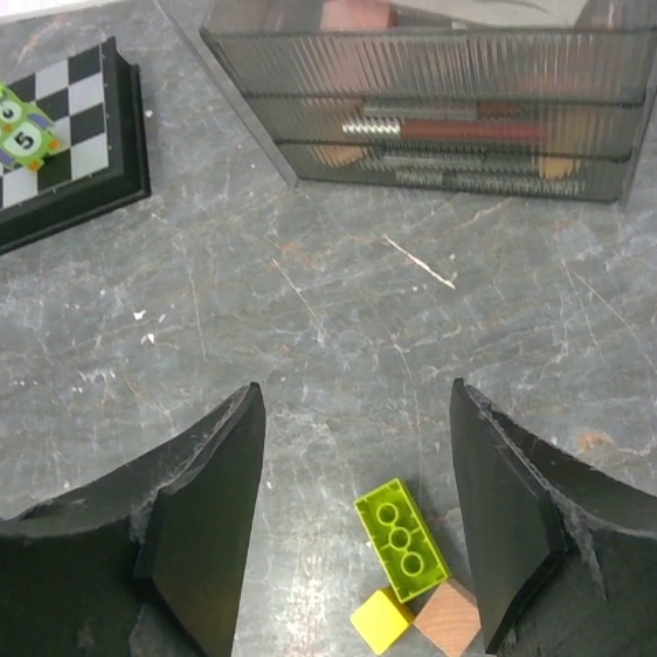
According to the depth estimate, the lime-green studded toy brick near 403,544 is 0.35 m from the camera.
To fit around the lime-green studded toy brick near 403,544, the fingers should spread 0.03 m.
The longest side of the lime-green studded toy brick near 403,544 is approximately 0.06 m.
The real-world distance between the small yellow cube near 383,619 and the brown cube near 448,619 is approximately 0.04 m.
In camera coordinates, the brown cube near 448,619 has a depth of 0.32 m.
